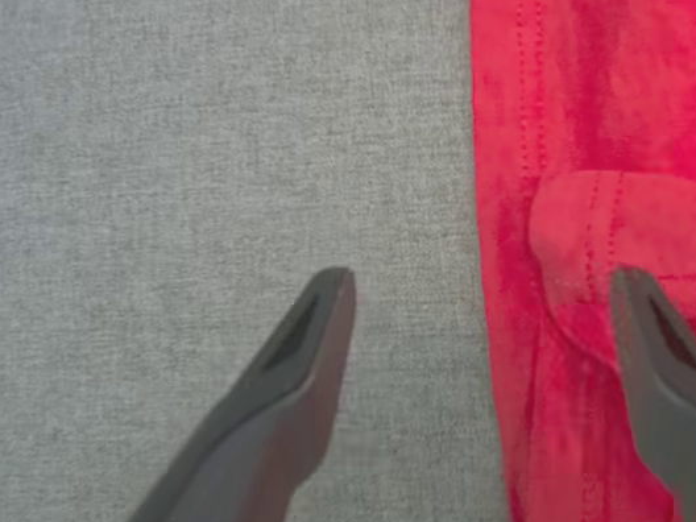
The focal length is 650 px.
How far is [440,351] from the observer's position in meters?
0.155

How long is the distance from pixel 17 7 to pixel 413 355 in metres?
0.152

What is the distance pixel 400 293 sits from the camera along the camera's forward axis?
0.522ft

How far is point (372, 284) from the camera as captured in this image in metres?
0.161

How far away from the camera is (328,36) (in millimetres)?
170

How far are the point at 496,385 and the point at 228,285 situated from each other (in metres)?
0.072

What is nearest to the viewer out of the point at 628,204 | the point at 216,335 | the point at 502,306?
the point at 628,204

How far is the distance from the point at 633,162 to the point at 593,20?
3.6 centimetres

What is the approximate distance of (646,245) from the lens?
4.79 inches

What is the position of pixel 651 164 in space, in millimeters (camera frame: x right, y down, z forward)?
(69, -22, 137)

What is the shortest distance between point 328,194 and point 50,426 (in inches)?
3.77

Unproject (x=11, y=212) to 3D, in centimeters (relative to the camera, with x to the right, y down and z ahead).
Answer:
(-9.1, -1.3, 19.2)

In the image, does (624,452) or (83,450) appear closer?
(624,452)

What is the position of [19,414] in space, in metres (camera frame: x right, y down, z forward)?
(-0.086, 0.041, 0.186)

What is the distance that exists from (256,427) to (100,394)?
0.116 meters

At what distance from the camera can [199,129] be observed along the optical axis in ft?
0.584

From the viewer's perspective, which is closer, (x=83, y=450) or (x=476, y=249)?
(x=476, y=249)

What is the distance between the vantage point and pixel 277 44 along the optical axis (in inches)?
6.86

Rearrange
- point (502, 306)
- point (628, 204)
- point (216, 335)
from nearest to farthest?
point (628, 204) → point (502, 306) → point (216, 335)

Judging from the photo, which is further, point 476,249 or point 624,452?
point 476,249

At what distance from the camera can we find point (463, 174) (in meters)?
0.157

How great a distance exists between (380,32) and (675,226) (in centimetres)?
9.0

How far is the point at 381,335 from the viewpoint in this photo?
0.160 m
